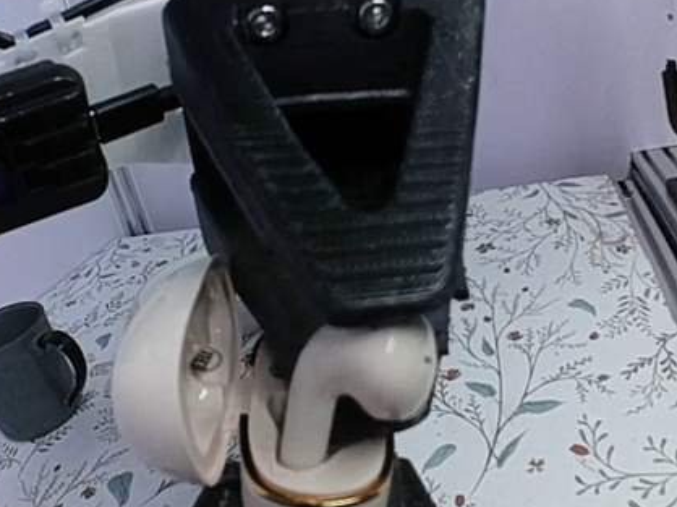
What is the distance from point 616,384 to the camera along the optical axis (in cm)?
30.4

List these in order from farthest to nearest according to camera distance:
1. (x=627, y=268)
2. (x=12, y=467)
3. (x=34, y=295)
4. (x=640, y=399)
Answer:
(x=34, y=295) > (x=627, y=268) > (x=12, y=467) > (x=640, y=399)

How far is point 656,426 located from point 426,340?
27.2 centimetres

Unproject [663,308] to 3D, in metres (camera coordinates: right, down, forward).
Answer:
(0.232, 0.043, 0.349)

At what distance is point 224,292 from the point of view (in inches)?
3.36

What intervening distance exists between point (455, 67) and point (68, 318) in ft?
2.00

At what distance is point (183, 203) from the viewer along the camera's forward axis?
823 millimetres

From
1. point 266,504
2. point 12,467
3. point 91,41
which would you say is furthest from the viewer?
point 12,467

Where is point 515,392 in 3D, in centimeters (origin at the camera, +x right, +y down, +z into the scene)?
(11.0, 8.7, 32.5)

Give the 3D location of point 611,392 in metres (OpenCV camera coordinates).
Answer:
(0.164, 0.086, 0.299)

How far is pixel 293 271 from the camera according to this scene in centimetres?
7.0

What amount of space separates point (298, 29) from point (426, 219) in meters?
0.05

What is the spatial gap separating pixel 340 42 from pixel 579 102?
59.7 cm

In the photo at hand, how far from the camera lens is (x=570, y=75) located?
0.59 m

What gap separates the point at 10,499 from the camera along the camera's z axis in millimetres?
323

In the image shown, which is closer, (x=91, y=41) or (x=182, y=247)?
(x=91, y=41)

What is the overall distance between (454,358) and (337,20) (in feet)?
1.02

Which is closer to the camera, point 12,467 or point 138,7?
point 138,7

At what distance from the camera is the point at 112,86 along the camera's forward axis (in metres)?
0.13

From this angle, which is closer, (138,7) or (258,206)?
(258,206)

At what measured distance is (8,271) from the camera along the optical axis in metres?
0.63

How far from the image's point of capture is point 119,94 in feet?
0.43

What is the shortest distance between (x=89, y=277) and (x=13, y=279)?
10.5 centimetres
